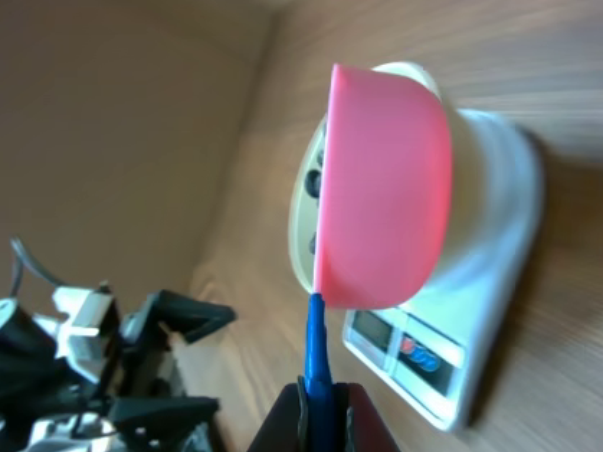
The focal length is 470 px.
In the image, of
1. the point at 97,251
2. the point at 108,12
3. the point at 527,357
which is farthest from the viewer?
the point at 97,251

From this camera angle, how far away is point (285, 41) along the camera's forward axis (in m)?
0.915

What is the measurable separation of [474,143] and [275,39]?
0.786 meters

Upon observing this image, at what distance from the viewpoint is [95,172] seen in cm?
99.0

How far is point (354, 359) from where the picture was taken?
1.445ft

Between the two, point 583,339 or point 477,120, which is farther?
point 477,120

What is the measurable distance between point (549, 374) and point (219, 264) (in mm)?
727

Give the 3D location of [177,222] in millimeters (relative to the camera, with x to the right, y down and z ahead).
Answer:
(-276, -8, 1064)

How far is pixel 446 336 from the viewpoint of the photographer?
31.4 centimetres

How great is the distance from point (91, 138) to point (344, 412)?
1017 mm

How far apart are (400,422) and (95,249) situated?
0.845 metres

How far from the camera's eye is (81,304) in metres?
0.374

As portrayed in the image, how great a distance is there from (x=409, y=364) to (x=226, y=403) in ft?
1.453

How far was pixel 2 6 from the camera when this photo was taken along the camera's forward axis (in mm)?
883

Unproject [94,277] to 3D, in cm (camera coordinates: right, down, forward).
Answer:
(-44.8, 11.2, 103.3)

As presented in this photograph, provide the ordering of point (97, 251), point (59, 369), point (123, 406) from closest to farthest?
point (123, 406), point (59, 369), point (97, 251)

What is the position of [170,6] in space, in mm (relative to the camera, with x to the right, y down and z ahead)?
(-265, -447, 972)

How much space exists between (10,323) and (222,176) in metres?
0.706

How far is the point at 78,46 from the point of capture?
93.5 cm

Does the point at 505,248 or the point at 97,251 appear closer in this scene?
the point at 505,248

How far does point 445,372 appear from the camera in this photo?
0.309 metres

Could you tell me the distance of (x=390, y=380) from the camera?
364 millimetres

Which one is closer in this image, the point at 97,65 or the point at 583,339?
the point at 583,339
